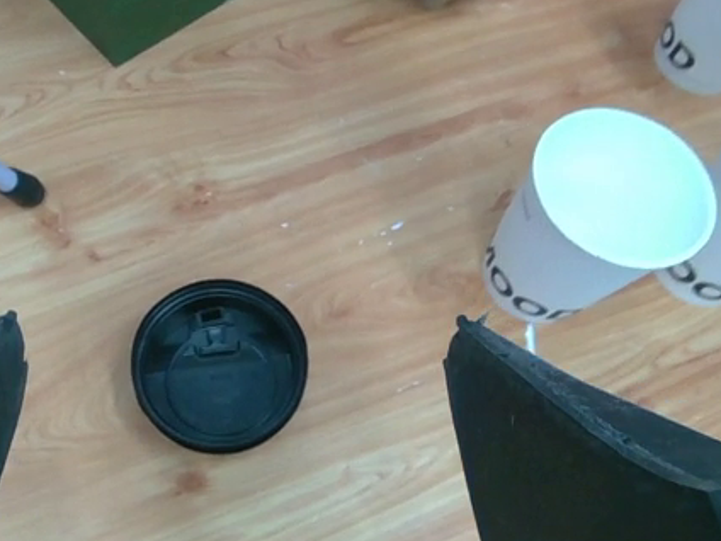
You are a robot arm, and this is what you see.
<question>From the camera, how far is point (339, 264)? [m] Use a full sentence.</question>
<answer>Looking through the camera, point (339, 264) is about 0.447 m away.</answer>
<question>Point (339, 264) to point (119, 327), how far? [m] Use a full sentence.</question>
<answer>Point (119, 327) lies at a distance from point (339, 264) of about 0.135 m.</answer>
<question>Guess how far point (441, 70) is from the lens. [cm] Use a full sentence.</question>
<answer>Point (441, 70) is at a depth of 52.8 cm.</answer>
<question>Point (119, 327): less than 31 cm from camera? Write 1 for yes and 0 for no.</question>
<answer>0</answer>
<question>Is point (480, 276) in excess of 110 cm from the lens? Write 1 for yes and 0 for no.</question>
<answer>0</answer>
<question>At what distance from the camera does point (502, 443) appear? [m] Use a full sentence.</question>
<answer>The distance between the lens and point (502, 443) is 0.124 m.</answer>
